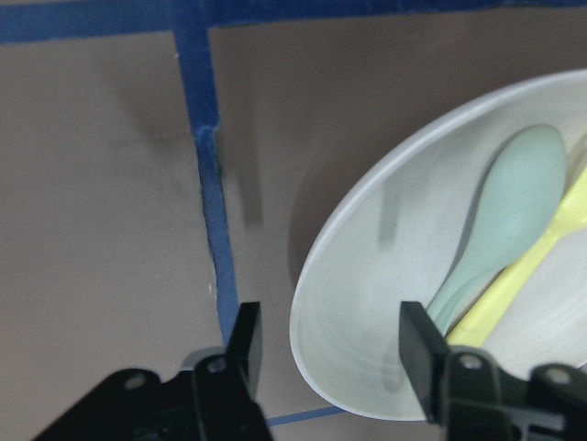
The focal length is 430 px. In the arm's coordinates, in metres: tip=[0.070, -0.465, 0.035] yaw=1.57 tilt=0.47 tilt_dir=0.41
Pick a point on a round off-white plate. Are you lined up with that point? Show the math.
Round off-white plate: at (383, 252)
Where the gripper would land: (316, 273)
Offset right in the image ~ 0.033 m
Offset up in the image ~ -0.003 m
Image right, in the arm's axes = (cos(yaw), sin(yaw)) = (cos(1.57), sin(1.57)) = (0.001, 1.000)
Image up, in the arm's axes = (-sin(yaw), cos(yaw)) = (-1.000, 0.001)
Move = offset right * image right + offset up * image up = 0.033 * (0.001, 1.000) + (-0.003) * (-1.000, 0.001) = (0.003, 0.033) m
Target = tip + move = (0.070, -0.465) + (0.003, 0.033) = (0.073, -0.432) m
Length of the move = sqrt(0.003**2 + 0.033**2) = 0.033 m
Lined up (within 0.02 m)? 0.033 >= 0.02, so no
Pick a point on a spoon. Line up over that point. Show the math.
Spoon: at (525, 181)
Where the gripper would land: (316, 273)
Offset right in the image ~ 0.087 m
Offset up in the image ~ 0.032 m
Image right, in the arm's axes = (cos(yaw), sin(yaw)) = (cos(1.57), sin(1.57)) = (0.001, 1.000)
Image up, in the arm's axes = (-sin(yaw), cos(yaw)) = (-1.000, 0.001)
Move = offset right * image right + offset up * image up = 0.087 * (0.001, 1.000) + 0.032 * (-1.000, 0.001) = (-0.032, 0.087) m
Target = tip + move = (0.070, -0.465) + (-0.032, 0.087) = (0.038, -0.378) m
Length of the move = sqrt((-0.032)**2 + 0.087**2) = 0.093 m
Lined up already (within 0.02 m)? 0.093 >= 0.02, so no
